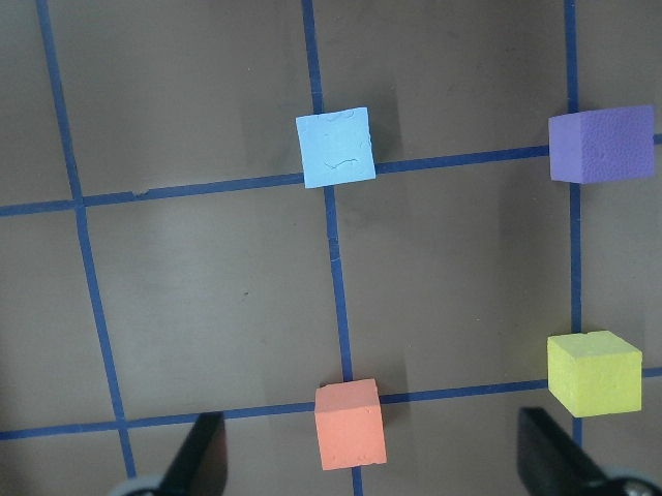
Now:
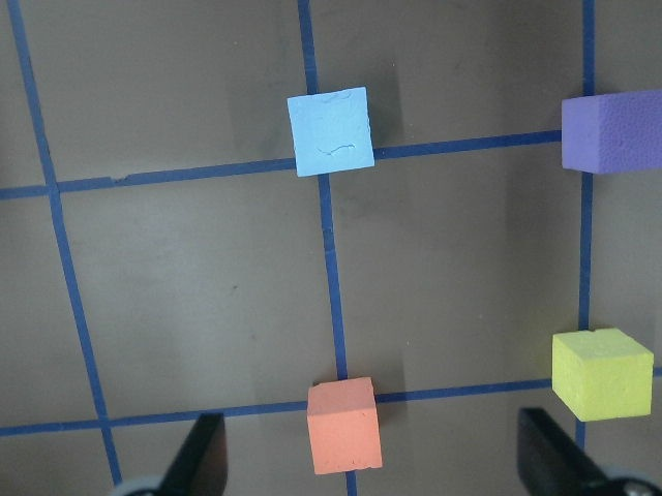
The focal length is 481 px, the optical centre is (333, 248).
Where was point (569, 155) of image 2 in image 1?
[556, 168]
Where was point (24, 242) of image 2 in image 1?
[51, 252]
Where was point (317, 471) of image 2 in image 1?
[324, 467]
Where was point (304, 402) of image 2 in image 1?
[312, 403]
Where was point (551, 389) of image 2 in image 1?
[548, 388]
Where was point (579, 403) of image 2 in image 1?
[573, 400]
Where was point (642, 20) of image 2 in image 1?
[620, 44]
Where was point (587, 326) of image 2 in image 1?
[579, 328]
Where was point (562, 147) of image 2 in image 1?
[550, 160]
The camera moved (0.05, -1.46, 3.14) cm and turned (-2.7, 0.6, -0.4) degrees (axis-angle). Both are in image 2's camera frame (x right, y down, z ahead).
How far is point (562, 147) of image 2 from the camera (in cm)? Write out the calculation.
In image 1: (550, 160)
Lens distortion: small
Corrected for the turn = (550, 160) rotated by (2.7, -0.6, 0.4) degrees = (547, 138)
Parallax in x = 547 - 562 = -15 px
Pixels from centre = 547 - 333 = 214 px
Depth = (focal length * move right - pixels from centre * move ahead) / parallax = (481 * 0.05 - 214 * 3.14) / (-15) = (24.05 - 671.96) / (-15) = -647.91 / (-15) = 43.2 cm
